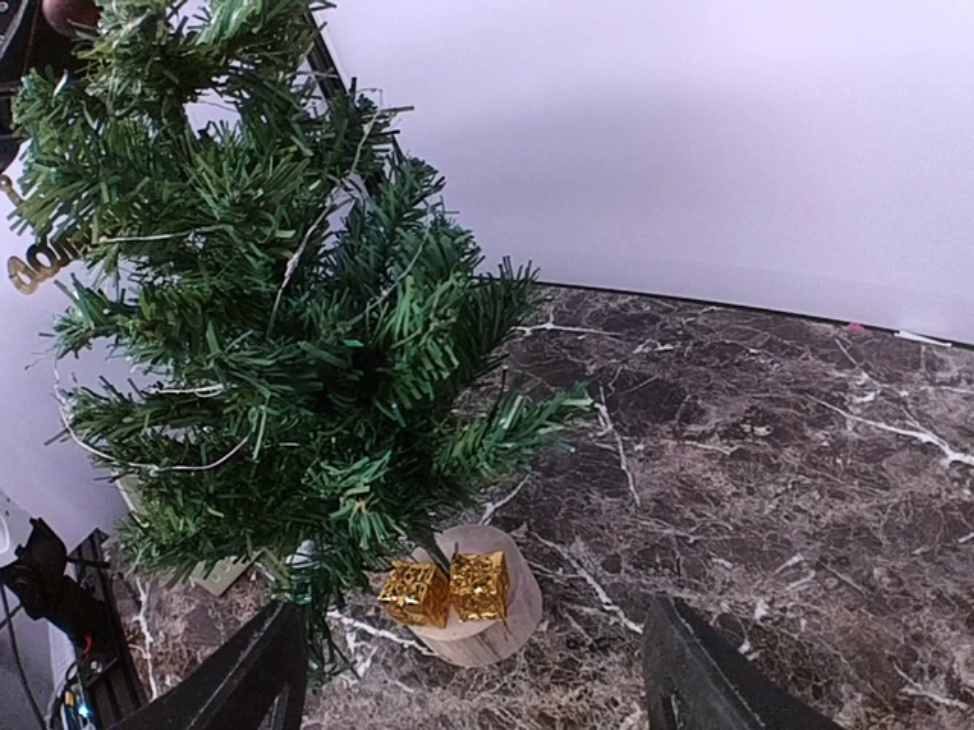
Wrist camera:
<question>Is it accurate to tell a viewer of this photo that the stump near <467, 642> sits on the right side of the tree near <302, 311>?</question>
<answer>yes</answer>
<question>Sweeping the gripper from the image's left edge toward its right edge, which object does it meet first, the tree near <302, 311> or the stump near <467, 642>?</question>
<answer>the tree</answer>
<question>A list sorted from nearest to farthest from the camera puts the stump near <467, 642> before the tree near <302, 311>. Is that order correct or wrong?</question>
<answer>wrong</answer>
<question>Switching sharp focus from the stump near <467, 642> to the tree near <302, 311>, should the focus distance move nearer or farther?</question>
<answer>nearer</answer>
